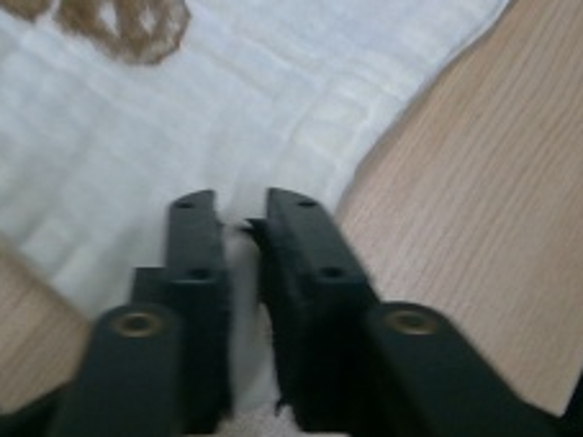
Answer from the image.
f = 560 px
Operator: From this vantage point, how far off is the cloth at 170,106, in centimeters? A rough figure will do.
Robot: 12 cm.
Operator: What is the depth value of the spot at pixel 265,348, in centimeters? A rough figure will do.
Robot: Roughly 10 cm from the viewpoint.
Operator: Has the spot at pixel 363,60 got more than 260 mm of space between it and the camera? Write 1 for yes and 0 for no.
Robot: 0
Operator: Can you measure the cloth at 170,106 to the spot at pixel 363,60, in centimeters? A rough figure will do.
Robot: About 5 cm.
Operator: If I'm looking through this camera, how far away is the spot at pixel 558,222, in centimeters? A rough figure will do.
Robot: Depth: 15 cm.
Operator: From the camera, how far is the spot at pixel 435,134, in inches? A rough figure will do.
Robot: It's 6 in away.
